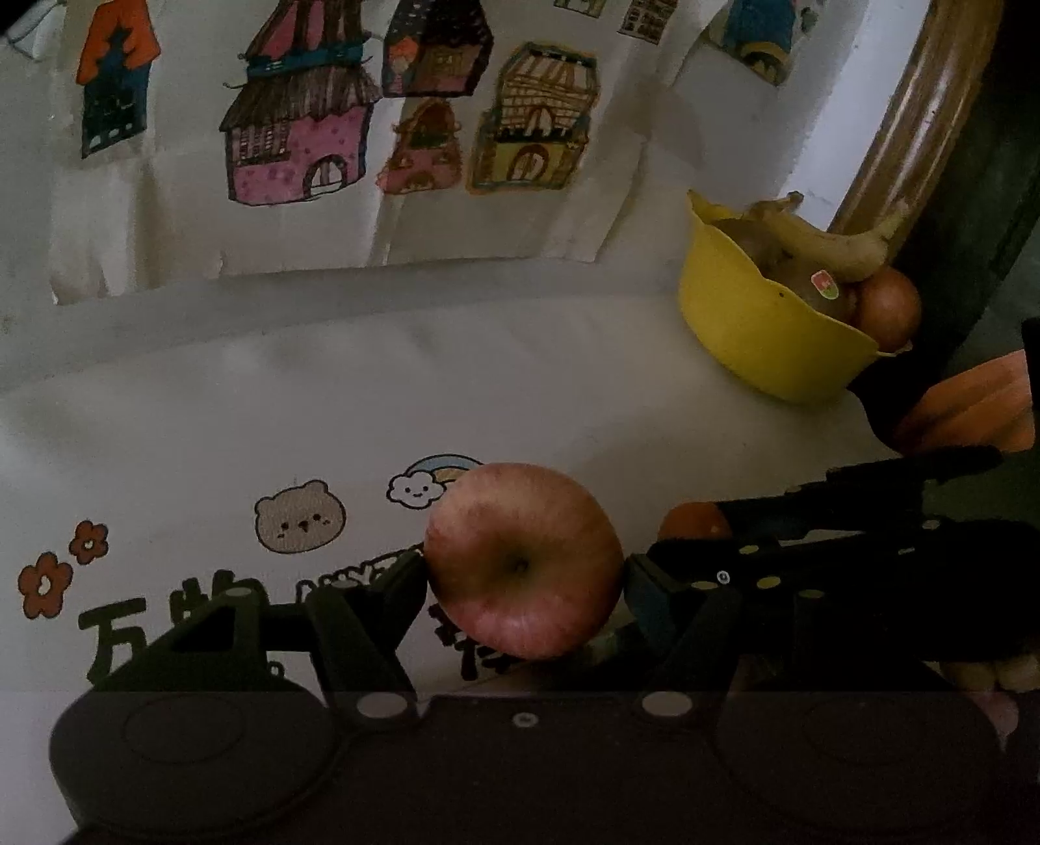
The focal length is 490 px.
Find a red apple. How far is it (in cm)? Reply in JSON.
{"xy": [521, 550], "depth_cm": 14.4}
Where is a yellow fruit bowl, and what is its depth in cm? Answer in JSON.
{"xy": [788, 350], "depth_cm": 29.9}
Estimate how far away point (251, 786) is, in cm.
3.8
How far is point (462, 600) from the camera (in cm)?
14.6
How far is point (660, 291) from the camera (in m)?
0.422
